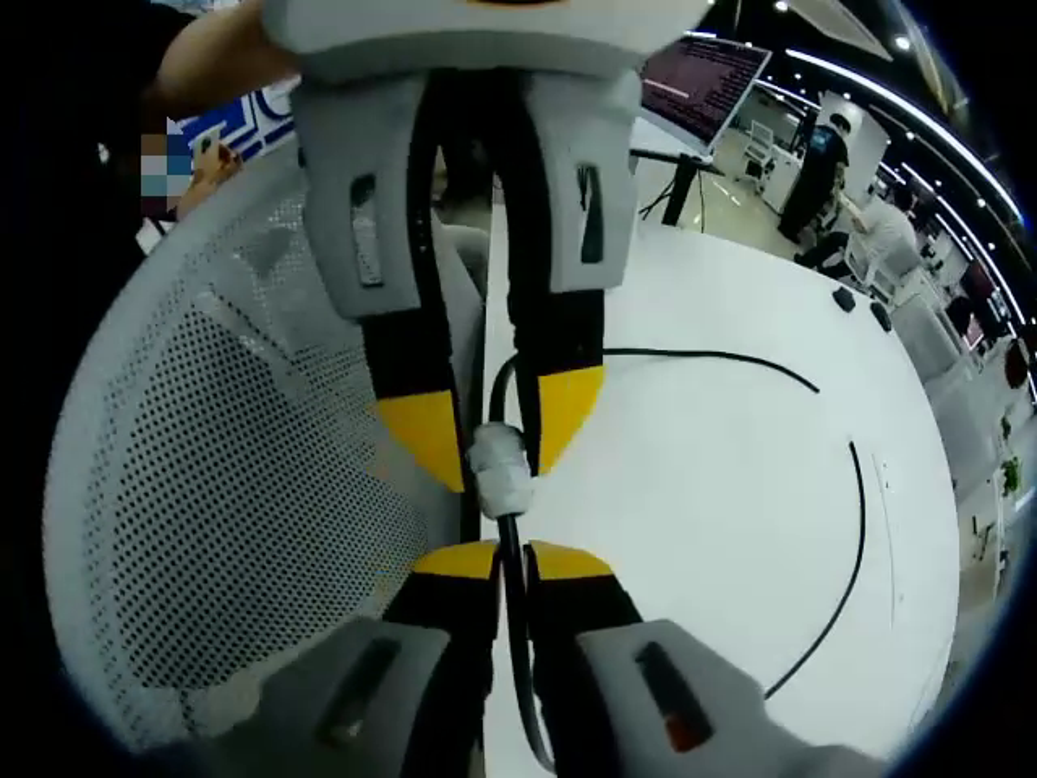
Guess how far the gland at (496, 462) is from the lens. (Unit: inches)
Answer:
Its depth is about 3.9 in.
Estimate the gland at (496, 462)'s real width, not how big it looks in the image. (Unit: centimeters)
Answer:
Approximately 1.6 cm.
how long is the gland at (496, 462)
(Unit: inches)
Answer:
My estimate is 1.1 in.
